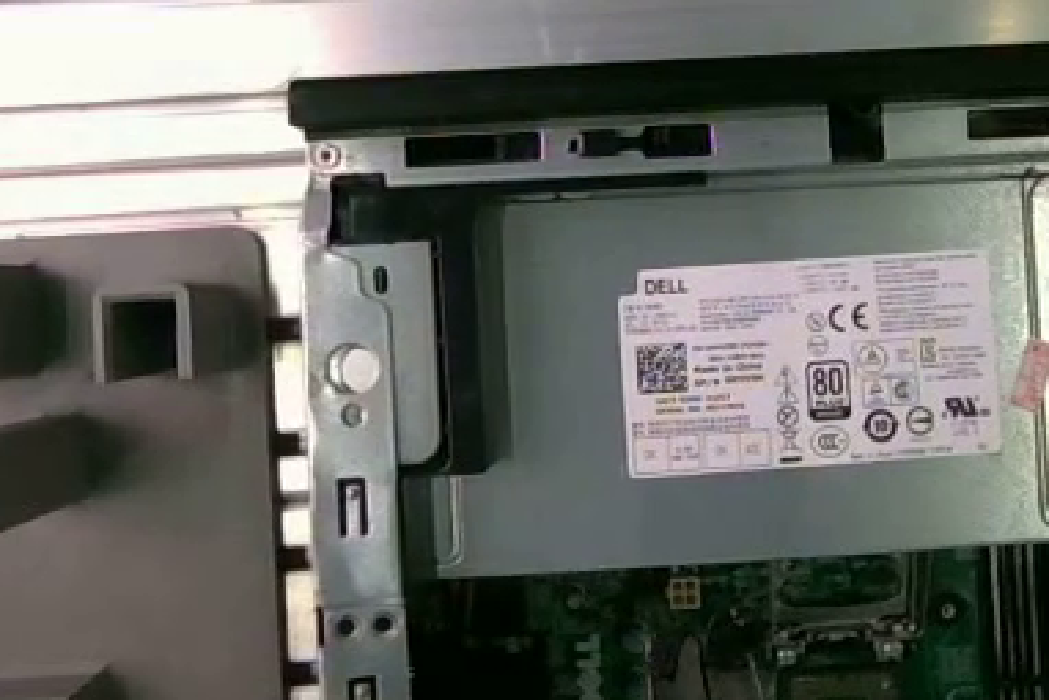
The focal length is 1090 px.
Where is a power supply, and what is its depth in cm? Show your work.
Location: (762, 402)
Edges: (500, 382), (1038, 349)
Span in the image = sqrt((1038 - 500)**2 + (382 - 349)**2) = 539 px
Actual span ~ 11.1 cm
Depth = focal length * actual span / span in the image = 1090 * 11.1 / 539 = 22.4 cm
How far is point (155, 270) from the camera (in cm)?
37.6
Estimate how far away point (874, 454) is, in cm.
22.4
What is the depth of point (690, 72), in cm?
21.5
